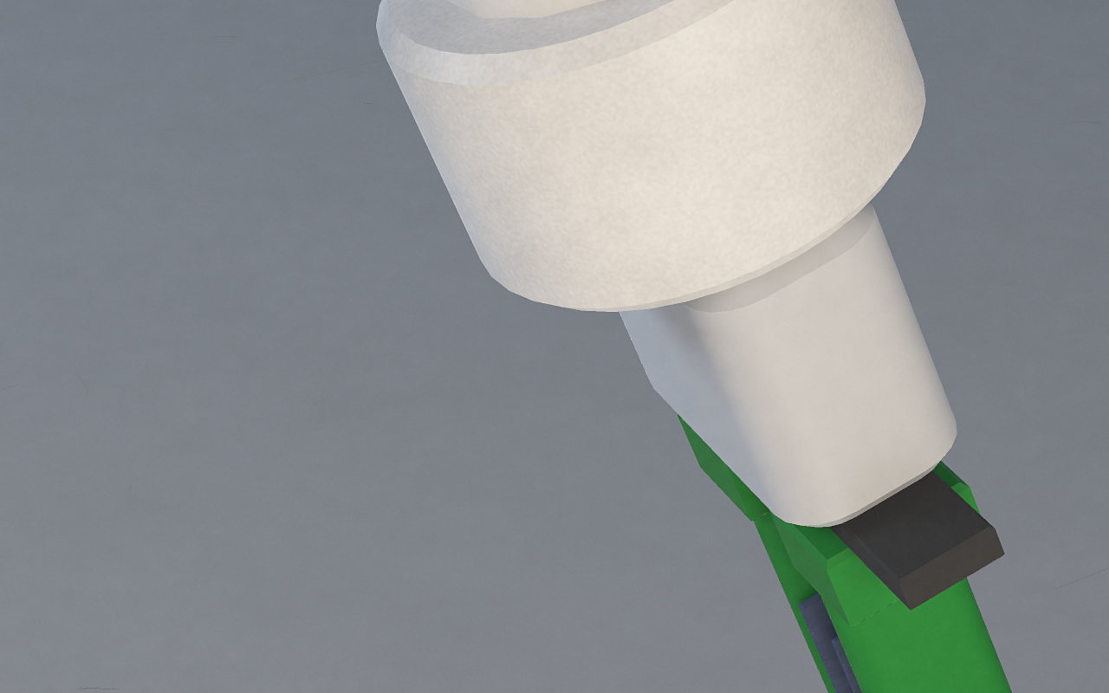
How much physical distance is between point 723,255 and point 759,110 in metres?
0.02

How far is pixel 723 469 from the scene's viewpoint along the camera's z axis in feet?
1.73

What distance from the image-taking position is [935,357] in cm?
139.8

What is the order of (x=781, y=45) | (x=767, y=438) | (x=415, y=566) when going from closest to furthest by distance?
1. (x=781, y=45)
2. (x=767, y=438)
3. (x=415, y=566)

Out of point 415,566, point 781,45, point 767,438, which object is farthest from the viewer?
point 415,566

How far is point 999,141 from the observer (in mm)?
1668

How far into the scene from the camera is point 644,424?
4.354 ft

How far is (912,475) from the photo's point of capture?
0.48 m

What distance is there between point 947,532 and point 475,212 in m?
0.08

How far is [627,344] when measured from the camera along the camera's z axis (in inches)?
55.41

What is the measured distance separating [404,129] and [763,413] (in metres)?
1.21

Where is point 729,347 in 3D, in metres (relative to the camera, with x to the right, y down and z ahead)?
(0.025, 0.000, 0.467)

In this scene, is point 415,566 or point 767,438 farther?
point 415,566

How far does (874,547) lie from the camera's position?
0.48m

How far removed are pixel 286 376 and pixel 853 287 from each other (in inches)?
36.12

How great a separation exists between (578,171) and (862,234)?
4.5cm

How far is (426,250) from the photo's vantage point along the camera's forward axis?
151.1 centimetres

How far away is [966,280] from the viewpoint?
1.48 meters

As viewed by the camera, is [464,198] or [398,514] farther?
[398,514]

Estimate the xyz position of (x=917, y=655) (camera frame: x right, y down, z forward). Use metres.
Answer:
(0.058, 0.049, 0.518)

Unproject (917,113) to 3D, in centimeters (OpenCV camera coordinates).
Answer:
(5.3, -3.4, 47.1)

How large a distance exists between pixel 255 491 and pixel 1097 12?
801 millimetres
